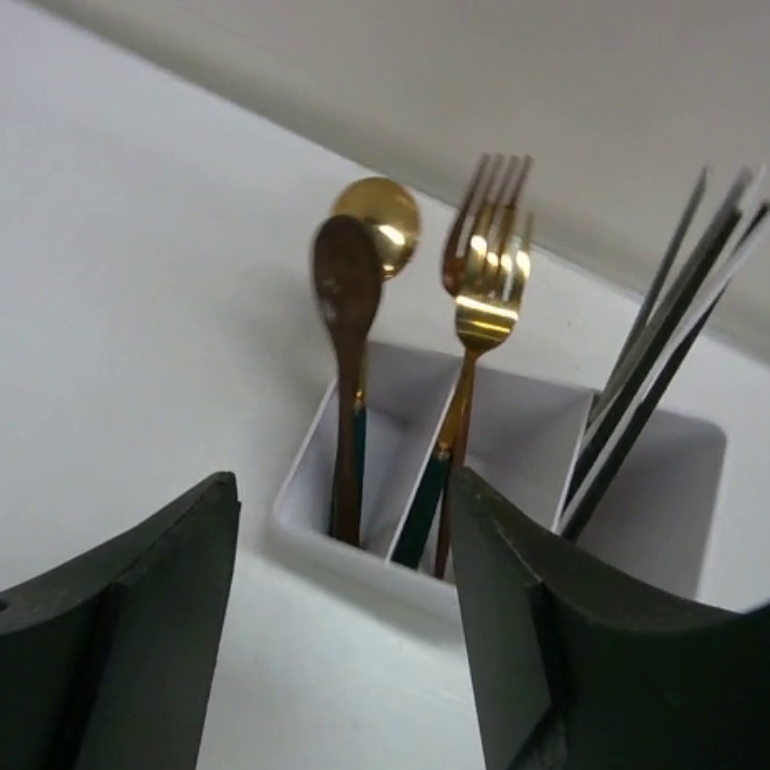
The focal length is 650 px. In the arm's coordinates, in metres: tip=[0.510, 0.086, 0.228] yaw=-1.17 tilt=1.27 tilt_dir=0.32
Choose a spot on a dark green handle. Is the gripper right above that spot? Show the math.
Dark green handle: at (413, 543)
Where the gripper would land: (269, 581)
Error right in the picture ~ 0.055 m
Error up in the picture ~ 0.009 m
Picture right, in the arm's axes = (cos(yaw), sin(yaw)) = (cos(-1.17), sin(-1.17)) = (0.390, -0.921)
Picture up, in the arm's axes = (-sin(yaw), cos(yaw)) = (0.921, 0.390)
Move = error right * picture right + error up * picture up = 0.055 * (0.390, -0.921) + 0.009 * (0.921, 0.390) = (0.030, -0.047) m
Target = tip + move = (0.510, 0.086) + (0.030, -0.047) = (0.540, 0.039) m
Distance to move = sqrt(0.030**2 + (-0.047)**2) = 0.056 m
Lined up (within 0.02 m)? 0.056 >= 0.02, so no
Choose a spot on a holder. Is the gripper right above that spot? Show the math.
Holder: at (650, 526)
Where the gripper would land: (269, 581)
Error right in the picture ~ 0.141 m
Error up in the picture ~ 0.011 m
Picture right, in the arm's axes = (cos(yaw), sin(yaw)) = (cos(-1.17), sin(-1.17)) = (0.390, -0.921)
Picture up, in the arm's axes = (-sin(yaw), cos(yaw)) = (0.921, 0.390)
Move = error right * picture right + error up * picture up = 0.141 * (0.390, -0.921) + 0.011 * (0.921, 0.390) = (0.065, -0.126) m
Target = tip + move = (0.510, 0.086) + (0.065, -0.126) = (0.575, -0.040) m
Distance to move = sqrt(0.065**2 + (-0.126)**2) = 0.142 m
Lined up (within 0.02 m)? 0.142 >= 0.02, so no
